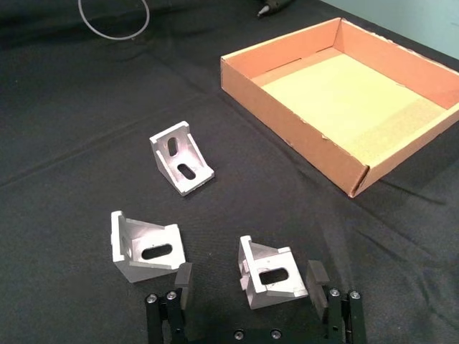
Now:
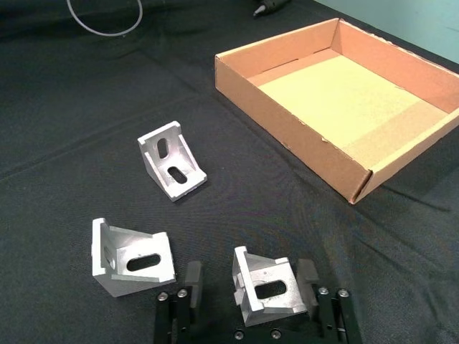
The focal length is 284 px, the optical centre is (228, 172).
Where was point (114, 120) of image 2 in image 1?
[126, 120]
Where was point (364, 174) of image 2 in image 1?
[362, 169]
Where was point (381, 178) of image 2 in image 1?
[380, 172]
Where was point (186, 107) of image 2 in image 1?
[193, 107]
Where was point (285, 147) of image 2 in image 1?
[288, 144]
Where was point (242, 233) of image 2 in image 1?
[247, 225]
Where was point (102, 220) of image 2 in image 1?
[120, 213]
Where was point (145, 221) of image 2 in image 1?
[157, 214]
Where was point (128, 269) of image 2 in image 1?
[143, 257]
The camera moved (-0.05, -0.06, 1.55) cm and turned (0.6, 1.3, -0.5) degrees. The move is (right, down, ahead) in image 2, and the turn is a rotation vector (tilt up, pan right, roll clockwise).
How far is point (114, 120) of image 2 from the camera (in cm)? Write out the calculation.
In image 1: (126, 120)
Lens distortion: small
Corrected for the turn = (126, 120) rotated by (-0.6, -1.3, 0.5) degrees = (119, 122)
Shift in x = 119 - 114 = 5 px, too small to triangulate
Depth by eye ~ 28.5 cm
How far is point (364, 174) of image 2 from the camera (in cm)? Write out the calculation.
In image 1: (362, 169)
Lens distortion: small
Corrected for the turn = (362, 169) rotated by (-0.6, -1.3, 0.5) degrees = (354, 173)
Shift in x = 354 - 364 = -10 px
Pixels from centre = 354 - 228 = 126 px
Depth = (focal length * move right - pixels from centre * move ahead) / shift = (284 * (-0.05) - 126 * 1.55) / (-10) = (-14.2 - 195.3) / (-10) = -209.5 / (-10) = 20.9 cm
